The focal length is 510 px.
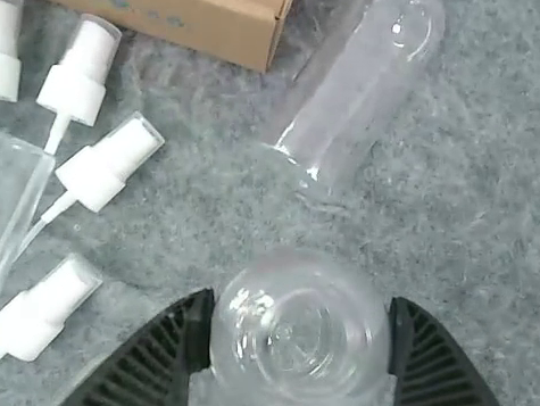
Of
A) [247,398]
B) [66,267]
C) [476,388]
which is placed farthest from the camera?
[66,267]

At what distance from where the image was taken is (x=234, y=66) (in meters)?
0.24

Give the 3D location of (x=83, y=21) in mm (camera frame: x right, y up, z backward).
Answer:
(-78, 76, -224)

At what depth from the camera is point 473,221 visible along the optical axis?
0.778 feet

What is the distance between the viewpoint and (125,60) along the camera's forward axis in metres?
0.24

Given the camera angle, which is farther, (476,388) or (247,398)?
(247,398)

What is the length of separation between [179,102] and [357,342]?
0.498ft

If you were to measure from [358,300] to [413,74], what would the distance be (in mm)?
138

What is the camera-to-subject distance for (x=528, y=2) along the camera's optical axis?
0.818 ft

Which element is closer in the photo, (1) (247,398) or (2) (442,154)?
(1) (247,398)

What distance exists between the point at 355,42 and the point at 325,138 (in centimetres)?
4.2

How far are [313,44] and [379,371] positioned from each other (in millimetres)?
166

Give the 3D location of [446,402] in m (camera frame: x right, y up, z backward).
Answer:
(0.033, -0.037, -0.093)

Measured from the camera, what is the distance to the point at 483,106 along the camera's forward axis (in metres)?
0.24

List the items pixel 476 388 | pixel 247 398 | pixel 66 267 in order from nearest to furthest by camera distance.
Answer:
pixel 476 388, pixel 247 398, pixel 66 267

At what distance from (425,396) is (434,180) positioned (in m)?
0.16

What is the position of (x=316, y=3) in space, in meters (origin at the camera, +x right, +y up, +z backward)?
(0.022, 0.092, -0.244)

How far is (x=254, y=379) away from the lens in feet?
0.40

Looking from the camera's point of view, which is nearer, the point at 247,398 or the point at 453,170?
the point at 247,398

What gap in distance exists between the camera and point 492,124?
9.53 inches

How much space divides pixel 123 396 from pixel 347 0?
20.9 cm

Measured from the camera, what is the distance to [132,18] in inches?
8.76

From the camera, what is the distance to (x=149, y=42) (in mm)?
238
